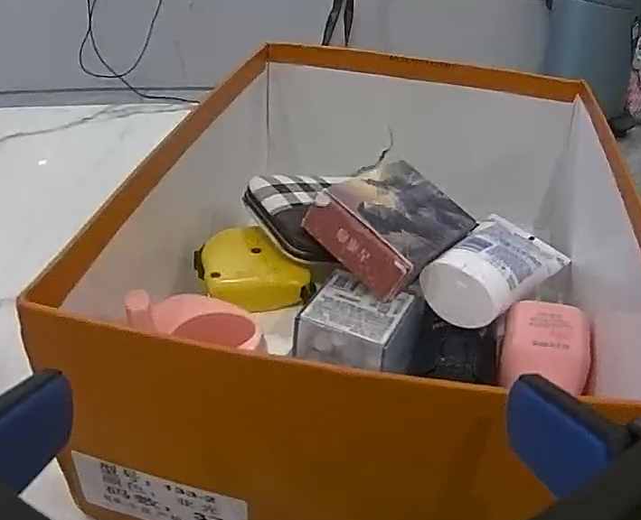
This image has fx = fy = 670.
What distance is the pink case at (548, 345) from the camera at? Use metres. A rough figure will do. 0.29 metres
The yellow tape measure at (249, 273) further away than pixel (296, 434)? yes
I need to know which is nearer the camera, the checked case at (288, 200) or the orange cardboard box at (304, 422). the orange cardboard box
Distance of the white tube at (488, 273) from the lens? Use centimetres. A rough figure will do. 31 centimetres
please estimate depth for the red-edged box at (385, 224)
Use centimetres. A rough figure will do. 32 centimetres
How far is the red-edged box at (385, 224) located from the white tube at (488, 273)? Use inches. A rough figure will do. 2 inches
